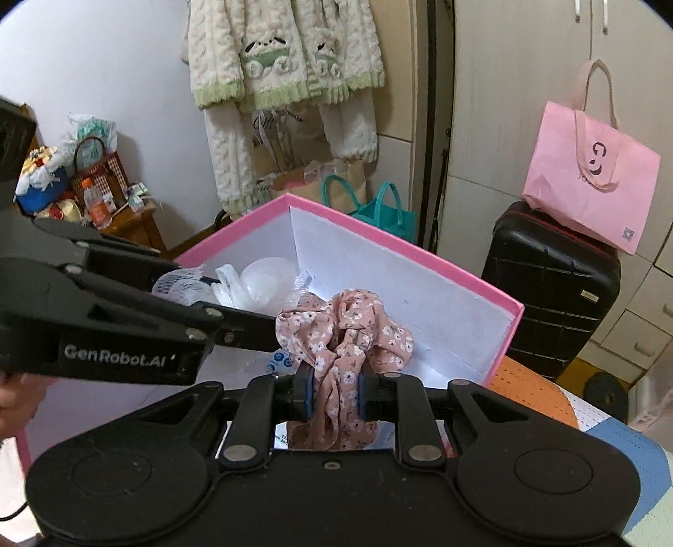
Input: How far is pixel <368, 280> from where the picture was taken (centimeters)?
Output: 25.0 centimeters
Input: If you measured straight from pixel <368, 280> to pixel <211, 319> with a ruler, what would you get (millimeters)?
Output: 158 millimeters
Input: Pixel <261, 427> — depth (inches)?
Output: 2.6 inches
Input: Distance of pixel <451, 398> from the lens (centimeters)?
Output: 8.6 centimeters
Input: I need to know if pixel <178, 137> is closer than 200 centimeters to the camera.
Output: Yes
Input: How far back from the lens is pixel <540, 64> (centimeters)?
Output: 46.5 centimeters
